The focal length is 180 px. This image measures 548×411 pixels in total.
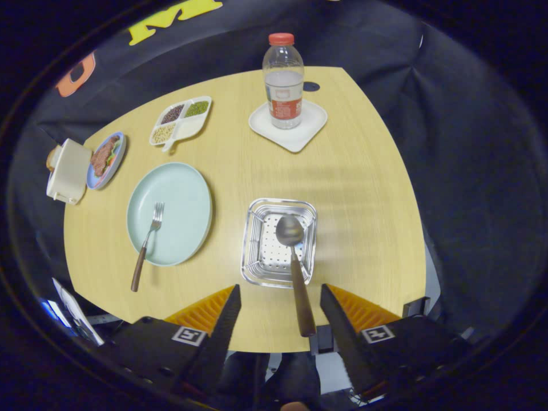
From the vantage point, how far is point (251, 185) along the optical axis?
303 millimetres

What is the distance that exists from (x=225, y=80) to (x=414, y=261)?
71.2cm

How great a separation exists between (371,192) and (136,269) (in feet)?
1.401

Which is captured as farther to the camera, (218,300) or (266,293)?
(266,293)

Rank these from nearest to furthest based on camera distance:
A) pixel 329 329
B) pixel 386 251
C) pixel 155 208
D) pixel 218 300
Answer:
pixel 218 300
pixel 329 329
pixel 386 251
pixel 155 208

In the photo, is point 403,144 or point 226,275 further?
point 403,144

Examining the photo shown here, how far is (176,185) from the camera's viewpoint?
31.1 centimetres

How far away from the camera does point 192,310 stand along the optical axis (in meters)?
0.087

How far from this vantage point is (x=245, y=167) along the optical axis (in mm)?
315

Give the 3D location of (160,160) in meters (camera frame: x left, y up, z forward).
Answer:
(0.255, 0.115, 0.343)

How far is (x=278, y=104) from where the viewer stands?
25.6 centimetres

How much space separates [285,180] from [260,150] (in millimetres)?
83

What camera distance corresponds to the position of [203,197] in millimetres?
293

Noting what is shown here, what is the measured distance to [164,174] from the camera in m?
0.314

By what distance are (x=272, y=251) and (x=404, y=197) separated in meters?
0.257

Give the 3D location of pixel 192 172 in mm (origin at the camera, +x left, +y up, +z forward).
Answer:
(145, 67, 299)

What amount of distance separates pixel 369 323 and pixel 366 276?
7.97 inches

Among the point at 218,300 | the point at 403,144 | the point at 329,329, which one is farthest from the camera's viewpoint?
the point at 403,144

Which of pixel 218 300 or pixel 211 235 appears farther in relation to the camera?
pixel 211 235

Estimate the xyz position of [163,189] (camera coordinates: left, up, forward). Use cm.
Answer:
(21.6, 3.6, 31.2)

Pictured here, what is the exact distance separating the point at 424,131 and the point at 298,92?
655mm

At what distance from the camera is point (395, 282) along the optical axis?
229 millimetres

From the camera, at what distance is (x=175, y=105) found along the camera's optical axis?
1.268 ft
